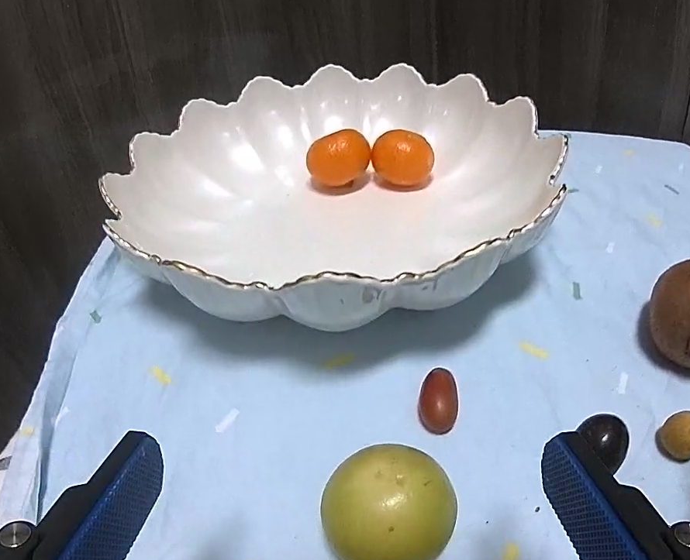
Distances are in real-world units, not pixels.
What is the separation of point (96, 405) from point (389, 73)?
1.086 ft

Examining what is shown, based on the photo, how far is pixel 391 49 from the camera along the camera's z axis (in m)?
0.609

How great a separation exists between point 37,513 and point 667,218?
0.437 m

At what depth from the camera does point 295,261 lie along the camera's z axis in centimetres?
28.3

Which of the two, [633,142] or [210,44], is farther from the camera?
[210,44]

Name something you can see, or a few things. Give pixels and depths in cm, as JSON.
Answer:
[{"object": "big yellow-green fruit", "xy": [389, 509], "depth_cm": 13.5}, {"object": "light blue cloth", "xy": [203, 395], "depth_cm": 21.9}, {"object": "white bowl", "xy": [234, 209], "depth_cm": 33.4}]

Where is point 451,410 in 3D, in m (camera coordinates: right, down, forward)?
(0.046, 0.056, 0.195)

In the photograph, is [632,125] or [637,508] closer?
[637,508]

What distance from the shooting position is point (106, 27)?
1.230ft

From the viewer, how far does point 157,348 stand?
0.242 metres

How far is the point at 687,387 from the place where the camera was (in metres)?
0.193

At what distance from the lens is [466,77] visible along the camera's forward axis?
1.115 ft

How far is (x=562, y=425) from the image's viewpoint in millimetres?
191

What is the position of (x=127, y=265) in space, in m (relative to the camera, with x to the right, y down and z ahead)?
(-0.144, -0.011, 0.294)

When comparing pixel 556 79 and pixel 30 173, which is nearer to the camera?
pixel 30 173

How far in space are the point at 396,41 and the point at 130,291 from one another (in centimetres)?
51.7

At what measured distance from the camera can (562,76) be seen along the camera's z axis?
0.513 metres

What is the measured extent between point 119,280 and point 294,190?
0.141m
